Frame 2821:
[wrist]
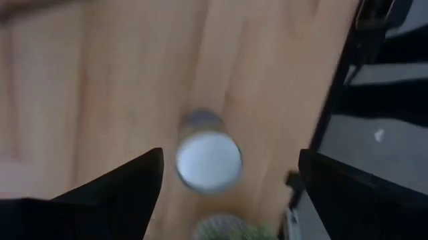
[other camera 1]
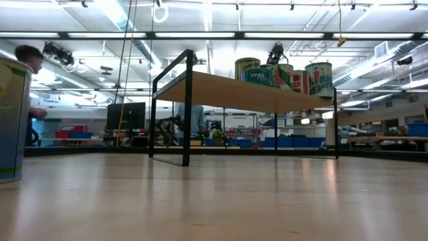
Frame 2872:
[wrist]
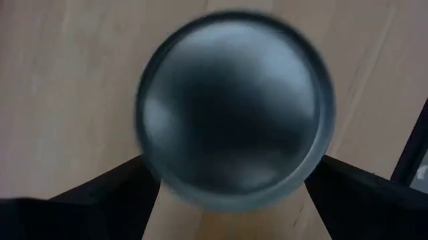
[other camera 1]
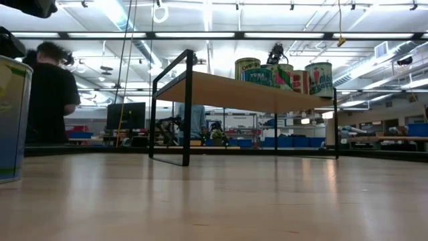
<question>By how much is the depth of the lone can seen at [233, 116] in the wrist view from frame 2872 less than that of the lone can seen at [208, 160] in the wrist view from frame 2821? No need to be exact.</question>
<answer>147 millimetres</answer>
